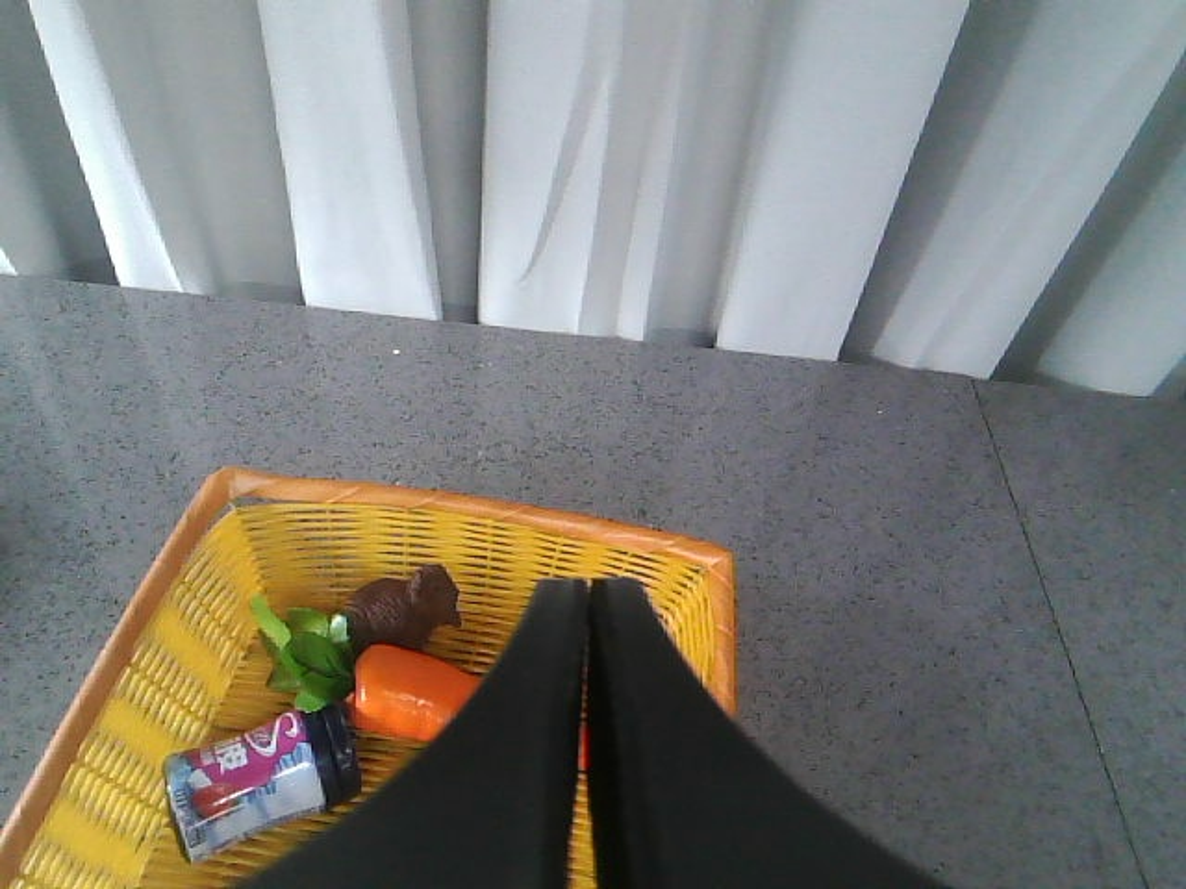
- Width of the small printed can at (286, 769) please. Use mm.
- about 42 millimeters
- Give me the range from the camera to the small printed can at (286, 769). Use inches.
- about 16.2 inches
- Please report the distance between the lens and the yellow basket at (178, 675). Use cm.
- about 44.5 centimeters
